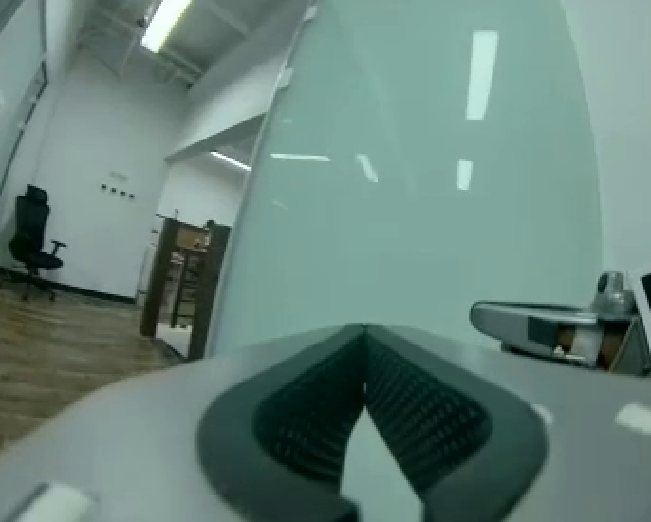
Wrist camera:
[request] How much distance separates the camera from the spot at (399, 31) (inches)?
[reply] About 23.9 in.
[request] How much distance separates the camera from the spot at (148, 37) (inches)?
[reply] About 79.7 in.
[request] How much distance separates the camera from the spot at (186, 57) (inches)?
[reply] About 123.4 in.
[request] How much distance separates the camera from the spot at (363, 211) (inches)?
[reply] About 24.1 in.
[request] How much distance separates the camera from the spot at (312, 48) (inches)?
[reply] About 32.4 in.
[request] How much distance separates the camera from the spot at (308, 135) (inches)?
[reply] About 29.8 in.
